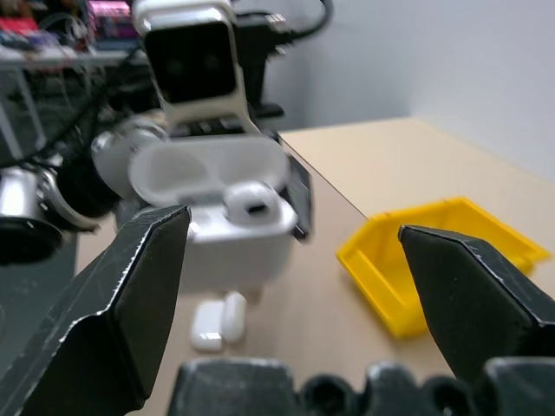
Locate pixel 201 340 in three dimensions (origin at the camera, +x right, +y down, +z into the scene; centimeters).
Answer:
(-6.4, 12.0, 30.8)

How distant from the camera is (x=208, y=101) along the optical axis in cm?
17.5

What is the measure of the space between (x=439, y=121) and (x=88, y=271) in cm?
89.5

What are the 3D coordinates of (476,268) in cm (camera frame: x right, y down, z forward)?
(4.2, 1.2, 6.9)

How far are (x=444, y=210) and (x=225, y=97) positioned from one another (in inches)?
12.67

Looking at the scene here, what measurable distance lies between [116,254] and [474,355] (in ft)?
0.248

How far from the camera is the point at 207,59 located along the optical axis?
0.160m

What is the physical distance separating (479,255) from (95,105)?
0.259m

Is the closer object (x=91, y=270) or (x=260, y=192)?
(x=91, y=270)

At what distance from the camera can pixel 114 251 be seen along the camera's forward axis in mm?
67

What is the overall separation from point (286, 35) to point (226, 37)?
0.034m

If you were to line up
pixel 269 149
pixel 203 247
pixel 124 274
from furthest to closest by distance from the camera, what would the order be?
pixel 269 149 → pixel 203 247 → pixel 124 274

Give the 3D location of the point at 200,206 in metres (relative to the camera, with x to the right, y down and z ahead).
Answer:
(-0.029, 0.000, 0.141)

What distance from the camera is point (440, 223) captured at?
405 millimetres

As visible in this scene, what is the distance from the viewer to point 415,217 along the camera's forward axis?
15.09 inches

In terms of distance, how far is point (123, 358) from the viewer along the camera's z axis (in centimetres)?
6.0

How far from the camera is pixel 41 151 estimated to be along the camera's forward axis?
277mm

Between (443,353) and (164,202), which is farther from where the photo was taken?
(164,202)

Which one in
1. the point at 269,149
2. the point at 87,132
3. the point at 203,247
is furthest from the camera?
the point at 87,132

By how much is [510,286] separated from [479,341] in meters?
0.014

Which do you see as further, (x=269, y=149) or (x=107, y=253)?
(x=269, y=149)

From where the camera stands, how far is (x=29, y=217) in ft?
0.877

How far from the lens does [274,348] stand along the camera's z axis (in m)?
0.315
